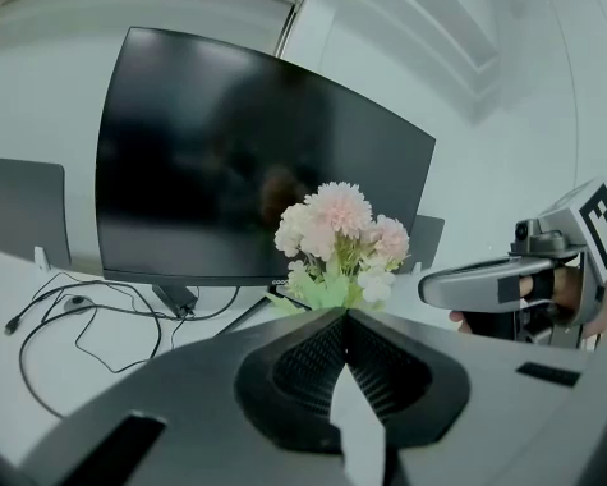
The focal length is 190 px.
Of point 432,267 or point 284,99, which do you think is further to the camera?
point 432,267

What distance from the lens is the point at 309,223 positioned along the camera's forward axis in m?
0.174

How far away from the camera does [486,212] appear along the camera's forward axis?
2.223ft

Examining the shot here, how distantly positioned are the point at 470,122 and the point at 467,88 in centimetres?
17.8

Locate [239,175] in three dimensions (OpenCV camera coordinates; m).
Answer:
(-0.090, -0.090, 0.257)

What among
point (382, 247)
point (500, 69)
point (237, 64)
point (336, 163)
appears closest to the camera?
point (382, 247)

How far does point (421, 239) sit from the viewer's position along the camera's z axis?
652 millimetres

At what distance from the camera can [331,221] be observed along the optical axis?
0.159 meters

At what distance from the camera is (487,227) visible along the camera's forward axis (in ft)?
2.227

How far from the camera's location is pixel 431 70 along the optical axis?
477mm

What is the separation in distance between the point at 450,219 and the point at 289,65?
946 mm

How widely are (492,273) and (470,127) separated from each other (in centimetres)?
106.2

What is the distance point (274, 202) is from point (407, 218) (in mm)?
303

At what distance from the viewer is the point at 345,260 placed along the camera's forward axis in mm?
158

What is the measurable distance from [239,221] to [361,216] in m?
0.192

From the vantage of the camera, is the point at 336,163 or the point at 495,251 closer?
the point at 336,163

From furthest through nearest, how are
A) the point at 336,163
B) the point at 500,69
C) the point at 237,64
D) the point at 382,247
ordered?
the point at 500,69
the point at 336,163
the point at 237,64
the point at 382,247

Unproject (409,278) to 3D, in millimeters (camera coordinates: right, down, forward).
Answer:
(399, 146, 666)

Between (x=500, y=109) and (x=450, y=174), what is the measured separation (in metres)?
0.491

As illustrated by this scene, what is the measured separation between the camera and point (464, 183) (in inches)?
28.60

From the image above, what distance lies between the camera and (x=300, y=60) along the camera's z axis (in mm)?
382

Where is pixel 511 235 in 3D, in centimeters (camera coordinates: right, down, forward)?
(94.6, 0.1, 57.4)

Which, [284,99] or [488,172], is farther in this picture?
[488,172]
